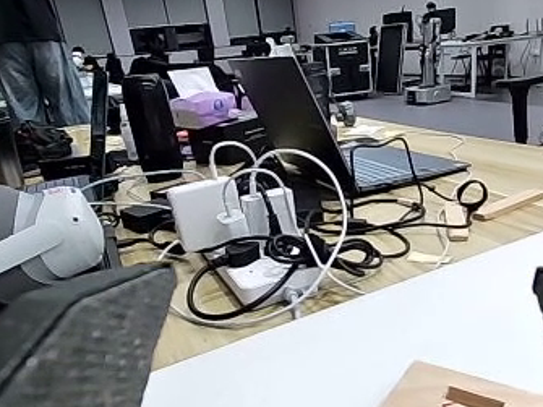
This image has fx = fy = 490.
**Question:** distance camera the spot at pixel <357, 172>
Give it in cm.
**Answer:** roughly 98.6 cm

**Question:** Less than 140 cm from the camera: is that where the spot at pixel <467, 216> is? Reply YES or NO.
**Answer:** YES

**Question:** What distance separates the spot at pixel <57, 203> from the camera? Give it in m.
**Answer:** roughly 0.583 m

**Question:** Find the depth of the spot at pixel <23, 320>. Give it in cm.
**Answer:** roughly 6.8 cm

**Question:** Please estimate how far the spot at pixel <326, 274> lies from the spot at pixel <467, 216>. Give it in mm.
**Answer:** roughly 262 mm

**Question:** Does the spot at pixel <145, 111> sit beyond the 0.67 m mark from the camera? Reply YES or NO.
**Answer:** YES

